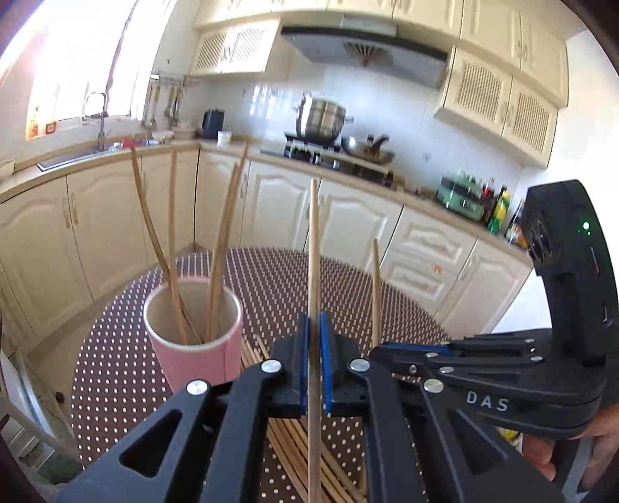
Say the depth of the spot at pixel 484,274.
957 mm
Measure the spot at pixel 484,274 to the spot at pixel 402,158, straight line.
860 mm
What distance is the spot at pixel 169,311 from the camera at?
169 mm
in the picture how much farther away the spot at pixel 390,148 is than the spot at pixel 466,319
273 mm
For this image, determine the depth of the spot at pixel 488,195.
1048 mm
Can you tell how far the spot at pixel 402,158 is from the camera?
1346 mm
